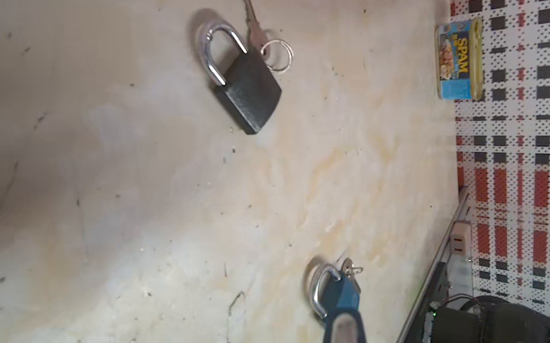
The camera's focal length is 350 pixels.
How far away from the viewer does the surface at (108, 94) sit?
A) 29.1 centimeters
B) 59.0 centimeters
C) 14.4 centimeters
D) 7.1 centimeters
C)

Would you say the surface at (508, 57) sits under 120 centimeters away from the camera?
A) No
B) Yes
B)

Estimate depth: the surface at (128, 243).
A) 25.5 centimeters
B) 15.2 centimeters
B)

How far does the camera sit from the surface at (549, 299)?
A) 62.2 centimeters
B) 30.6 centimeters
A)

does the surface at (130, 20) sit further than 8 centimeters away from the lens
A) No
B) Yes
B)

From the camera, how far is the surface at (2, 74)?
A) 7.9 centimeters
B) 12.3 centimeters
B)

